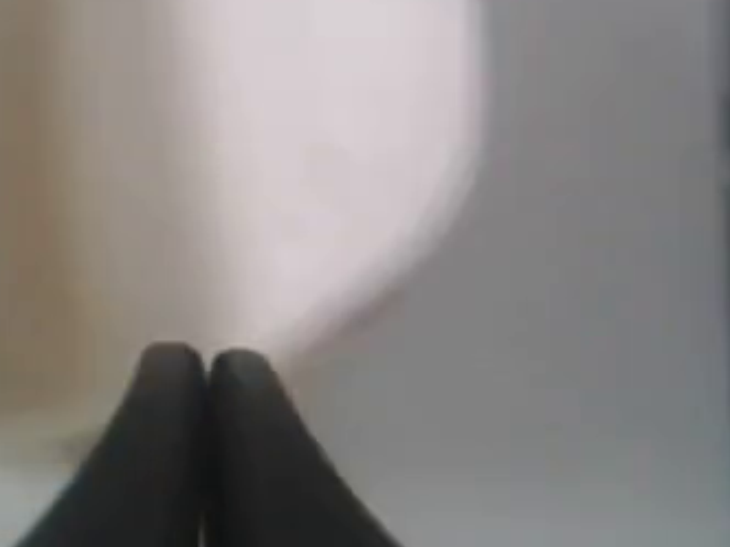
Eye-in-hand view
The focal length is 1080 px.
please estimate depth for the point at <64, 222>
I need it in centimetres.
42.7

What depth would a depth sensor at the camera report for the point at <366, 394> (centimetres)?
41.7

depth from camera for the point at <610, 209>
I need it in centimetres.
45.3

